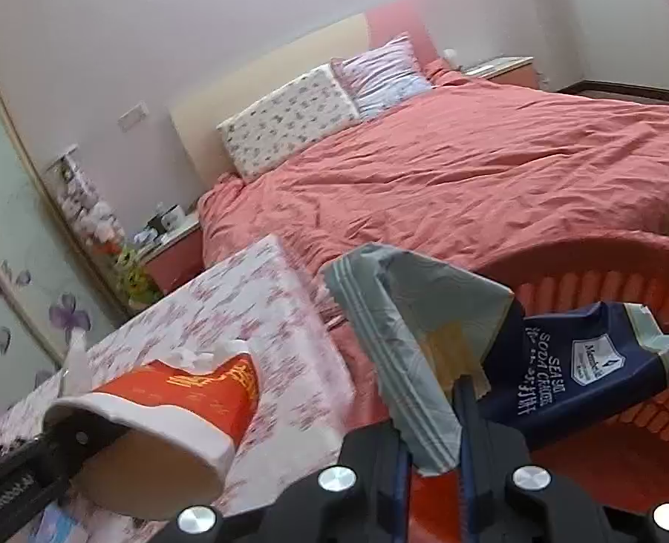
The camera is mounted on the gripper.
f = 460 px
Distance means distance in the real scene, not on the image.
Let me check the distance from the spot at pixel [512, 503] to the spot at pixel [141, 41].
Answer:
276.5cm.
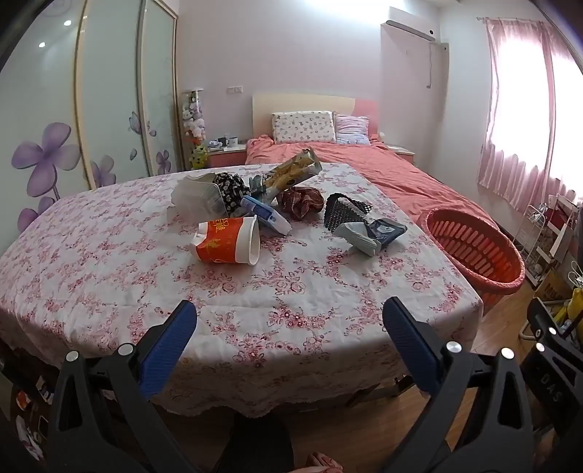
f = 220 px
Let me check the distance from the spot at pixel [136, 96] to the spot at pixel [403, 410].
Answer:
259.8cm.
